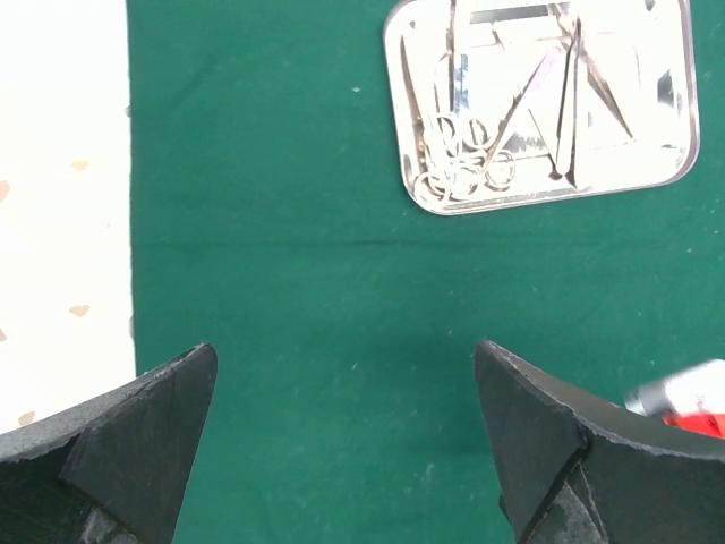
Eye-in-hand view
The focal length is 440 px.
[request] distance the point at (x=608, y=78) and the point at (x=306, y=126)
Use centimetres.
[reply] 24.8
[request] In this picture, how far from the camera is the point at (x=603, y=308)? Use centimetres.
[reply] 36.7
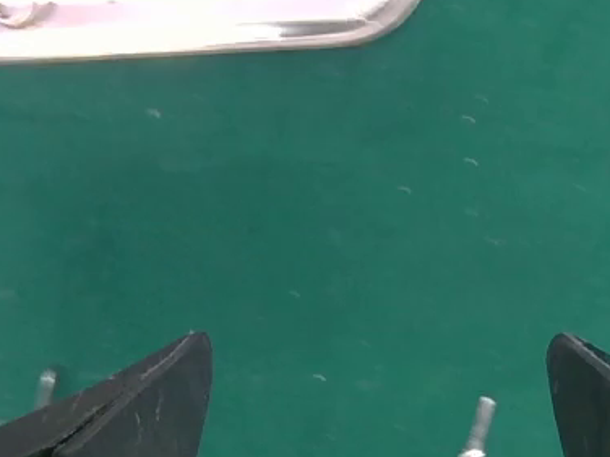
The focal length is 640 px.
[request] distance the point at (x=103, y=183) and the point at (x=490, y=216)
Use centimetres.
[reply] 16.9
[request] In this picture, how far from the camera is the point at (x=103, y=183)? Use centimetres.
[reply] 29.1
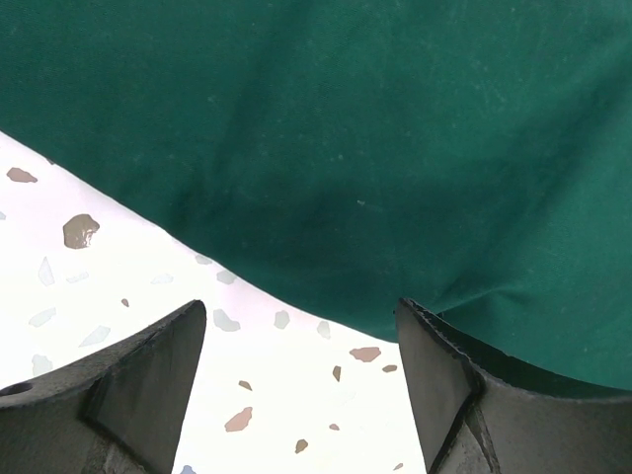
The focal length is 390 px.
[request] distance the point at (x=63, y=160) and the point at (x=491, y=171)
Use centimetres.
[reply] 20.0
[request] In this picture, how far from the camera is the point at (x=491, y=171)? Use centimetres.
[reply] 19.2
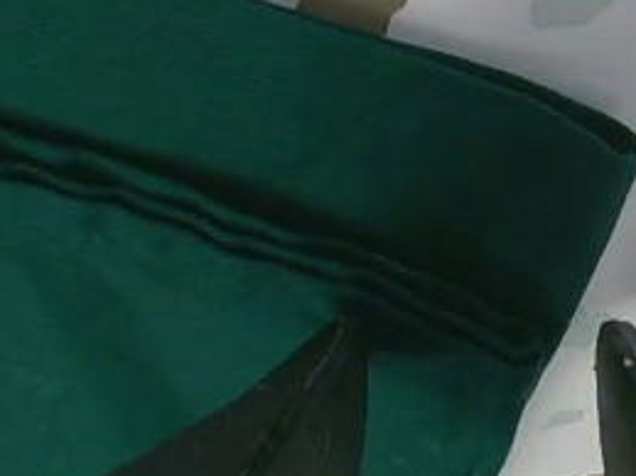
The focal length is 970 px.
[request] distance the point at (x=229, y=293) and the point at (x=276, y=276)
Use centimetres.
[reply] 0.9
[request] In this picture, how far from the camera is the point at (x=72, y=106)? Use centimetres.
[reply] 14.9
